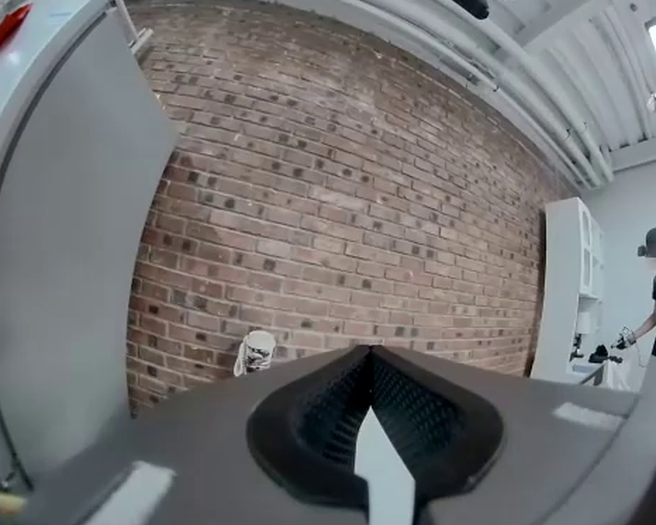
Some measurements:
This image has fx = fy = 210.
(1) How far is the surface at (334, 194) from the surface at (348, 317)?
1: 44.9 centimeters
2: 67.1 centimeters
Solution: 1: 44.9 centimeters
(2) Give me the depth of the surface at (473, 206).
1: 89.8 centimeters
2: 42.2 centimeters
Solution: 1: 89.8 centimeters
(3) At what distance from the camera does the surface at (387, 344) appear?
1: 79.3 centimeters
2: 136.1 centimeters
3: 46.2 centimeters
Solution: 1: 79.3 centimeters
(4) How far is the surface at (280, 79) from where the picture was taken?
1: 122.1 centimeters
2: 70.9 centimeters
Solution: 2: 70.9 centimeters
(5) How far away does the surface at (334, 194) sit from the point where this was shot?
1: 48.2 centimeters
2: 184.6 centimeters
3: 118.0 centimeters
4: 75.4 centimeters
Solution: 4: 75.4 centimeters
(6) what is distance of the surface at (348, 317) to the camera
1: 76.3 centimeters
2: 144.8 centimeters
Solution: 1: 76.3 centimeters
(7) Give an estimate of the distance between the surface at (235, 113) and the surface at (473, 206).
1: 28.3 centimeters
2: 72.0 centimeters
3: 45.1 centimeters
4: 115.0 centimeters
Solution: 4: 115.0 centimeters
(8) Depth estimate for the surface at (235, 113), please.
1: 132.5 centimeters
2: 67.9 centimeters
Solution: 2: 67.9 centimeters
